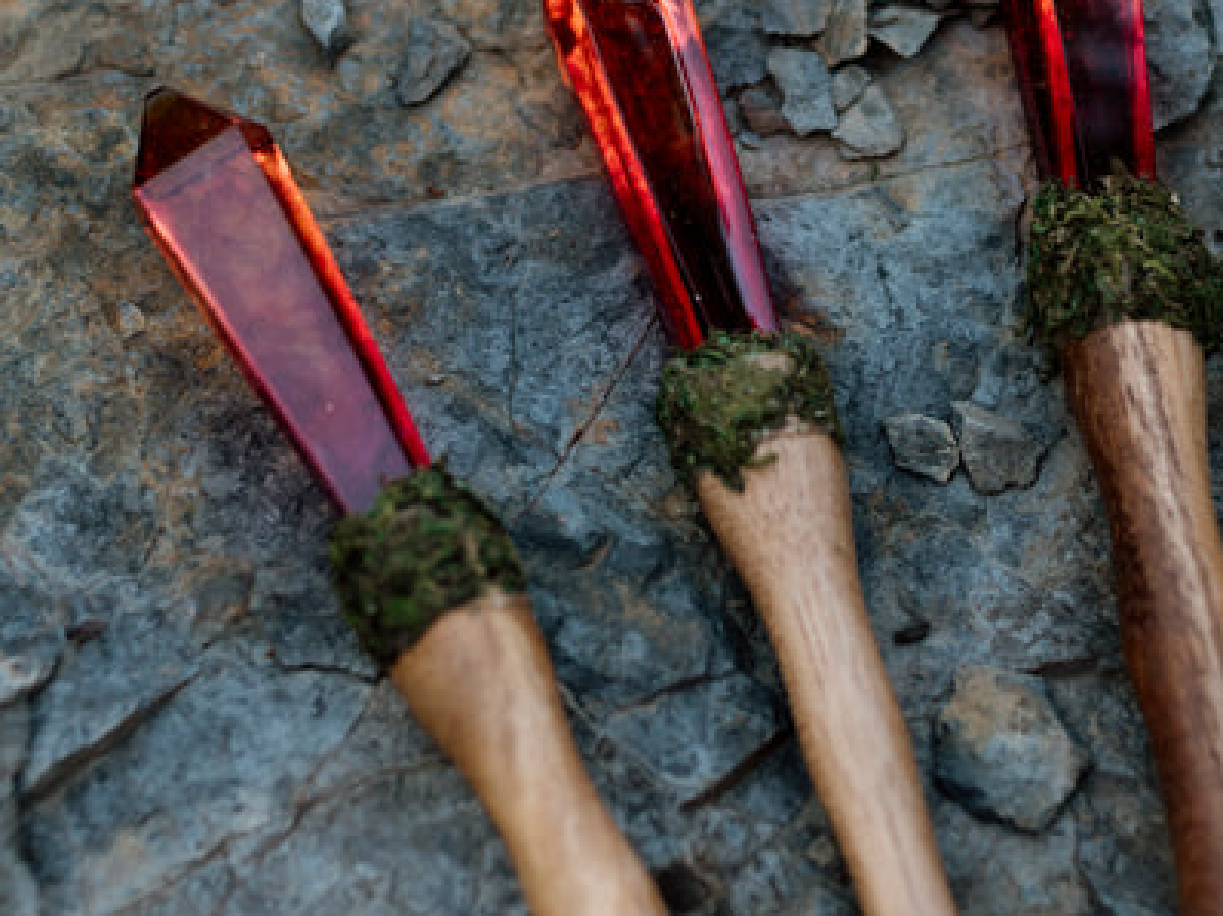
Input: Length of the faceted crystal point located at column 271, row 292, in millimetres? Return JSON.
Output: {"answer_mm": 39}
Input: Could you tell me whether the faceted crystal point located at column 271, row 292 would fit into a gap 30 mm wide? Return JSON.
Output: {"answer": true}
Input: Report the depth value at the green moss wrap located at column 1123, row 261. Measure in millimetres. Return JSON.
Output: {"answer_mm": 278}
